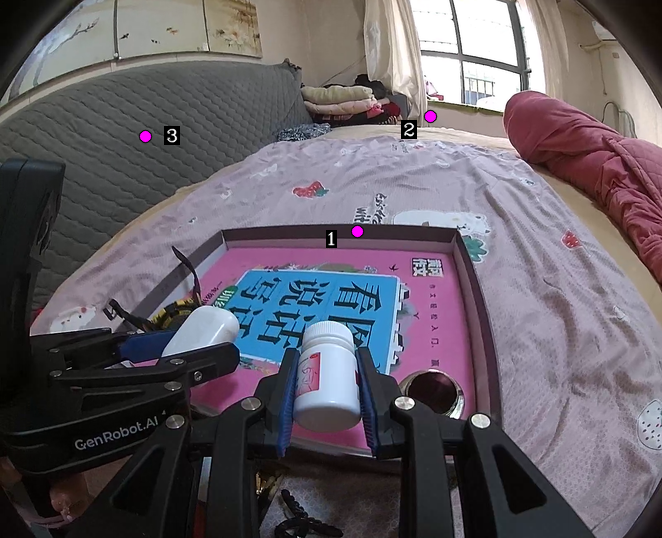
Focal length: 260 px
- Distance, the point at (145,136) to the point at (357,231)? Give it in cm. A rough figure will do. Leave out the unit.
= 80
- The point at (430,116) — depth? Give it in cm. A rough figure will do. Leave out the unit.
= 208
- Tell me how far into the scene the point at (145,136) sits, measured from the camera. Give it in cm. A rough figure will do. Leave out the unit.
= 54
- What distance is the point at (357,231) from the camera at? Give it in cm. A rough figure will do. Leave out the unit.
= 28
